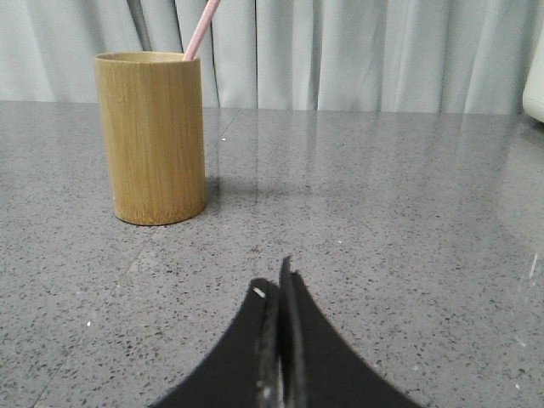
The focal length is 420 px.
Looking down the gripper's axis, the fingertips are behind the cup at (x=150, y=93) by 21.2 cm.
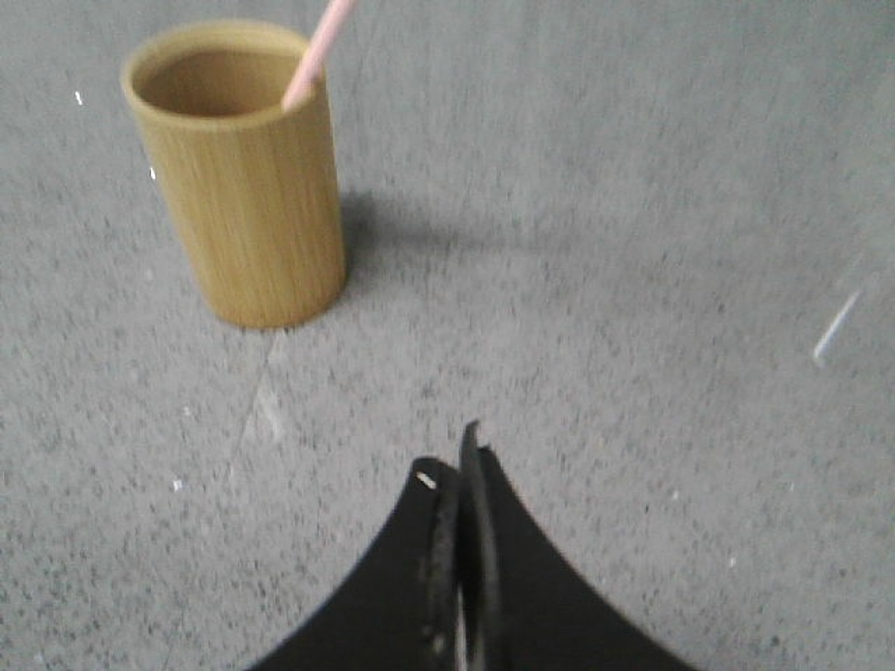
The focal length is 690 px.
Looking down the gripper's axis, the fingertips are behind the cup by 18.4 cm.
